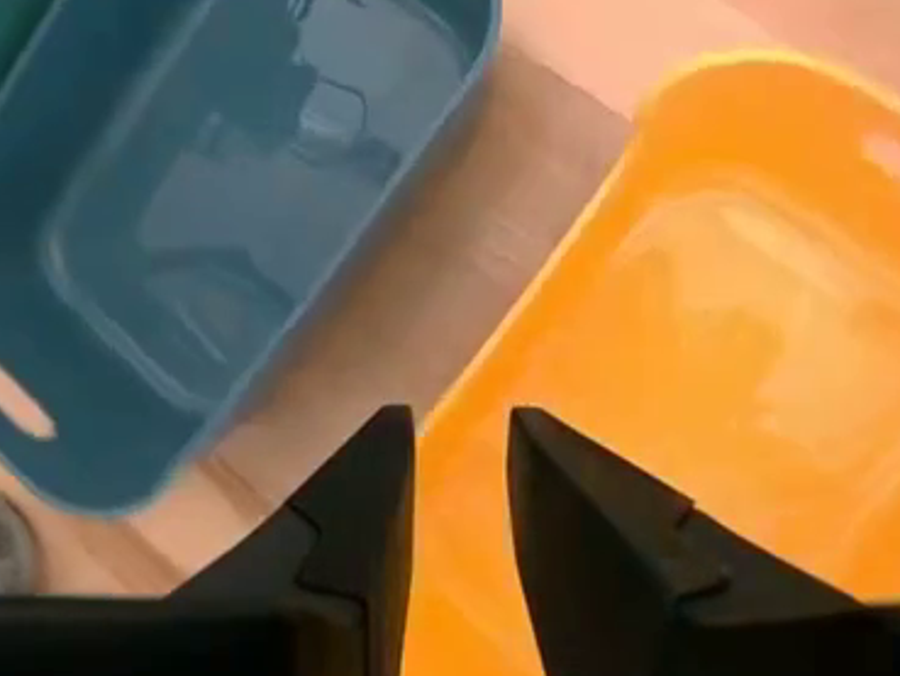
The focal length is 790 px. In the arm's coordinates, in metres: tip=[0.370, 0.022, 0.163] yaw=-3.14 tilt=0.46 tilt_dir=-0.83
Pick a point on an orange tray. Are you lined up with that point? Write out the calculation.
Orange tray: at (837, 325)
Going straight down, the gripper lands at: (575, 338)
Gap right in the image ~ 0.080 m
Gap up in the image ~ 0.006 m
Image right, in the arm's axes = (cos(yaw), sin(yaw)) = (cos(-3.14), sin(-3.14)) = (-1.000, -0.002)
Image up, in the arm's axes = (-sin(yaw), cos(yaw)) = (0.002, -1.000)
Move = gap right * image right + gap up * image up = 0.080 * (-1.000, -0.002) + 0.006 * (0.002, -1.000) = (-0.080, -0.006) m
Goal = tip + move = (0.370, 0.022) + (-0.080, -0.006) = (0.290, 0.016) m
Length of the move = sqrt((-0.080)**2 + (-0.006)**2) = 0.080 m
Lined up (within 0.02 m)? 0.080 >= 0.02, so no
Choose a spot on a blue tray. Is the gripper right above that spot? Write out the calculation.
Blue tray: at (230, 108)
Going straight down, the gripper lands at: (575, 338)
Gap right in the image ~ -0.129 m
Gap up in the image ~ 0.084 m
Image right, in the arm's axes = (cos(yaw), sin(yaw)) = (cos(-3.14), sin(-3.14)) = (-1.000, -0.002)
Image up, in the arm's axes = (-sin(yaw), cos(yaw)) = (0.002, -1.000)
Move = gap right * image right + gap up * image up = -0.129 * (-1.000, -0.002) + 0.084 * (0.002, -1.000) = (0.129, -0.084) m
Goal = tip + move = (0.370, 0.022) + (0.129, -0.084) = (0.499, -0.062) m
Length of the move = sqrt(0.129**2 + (-0.084)**2) = 0.154 m
Lined up (within 0.02 m)? 0.154 >= 0.02, so no
